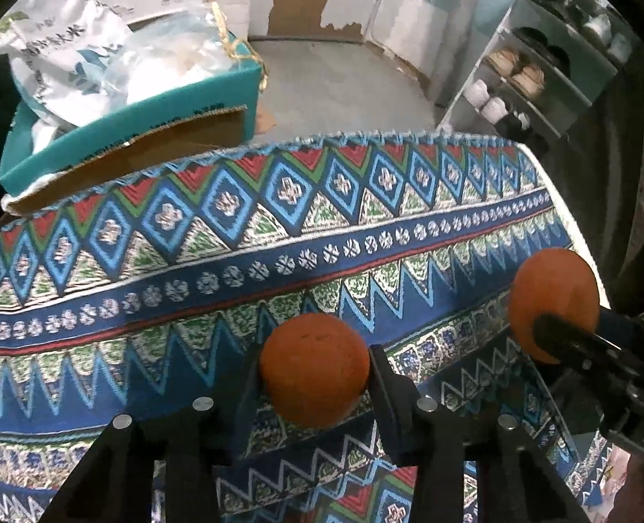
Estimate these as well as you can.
Is the point at 183,426 nearer the camera than the point at 142,397 is? Write 1 for yes and 0 for no.

1

Is the point at 142,479 nearer the camera than the point at 478,210 is? Write 1 for yes and 0 for no.

1

Is the point at 242,84 nearer the camera than the point at 366,504 is? Write 1 for yes and 0 for no.

0

distance camera the point at 324,237
Measure in centimeters. Round it. Just the number.

16

For the log: distance between the point at 324,237 and the point at 183,426, in centimeters? Round it. Just the number.

12

Estimate the distance that separates the point at 478,210 and the point at 242,84. Measure in centimeters. Round it. Just the number.

29

Please determine how far apart the point at 366,504 and the point at 142,479 are. Measure in centimeters. Round it. Just the number.

12

